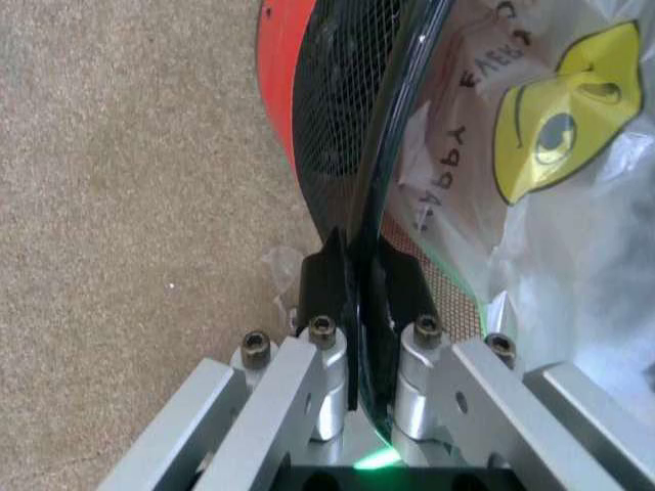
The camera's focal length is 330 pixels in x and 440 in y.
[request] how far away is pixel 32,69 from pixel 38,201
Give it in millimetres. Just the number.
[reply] 89
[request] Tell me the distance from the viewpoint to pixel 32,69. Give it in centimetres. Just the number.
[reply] 29.8
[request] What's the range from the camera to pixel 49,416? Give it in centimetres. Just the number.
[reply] 33.0
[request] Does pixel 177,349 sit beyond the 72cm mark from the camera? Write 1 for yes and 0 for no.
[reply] 0
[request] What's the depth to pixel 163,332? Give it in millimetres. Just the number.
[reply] 365
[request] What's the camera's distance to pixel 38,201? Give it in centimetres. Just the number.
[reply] 30.9
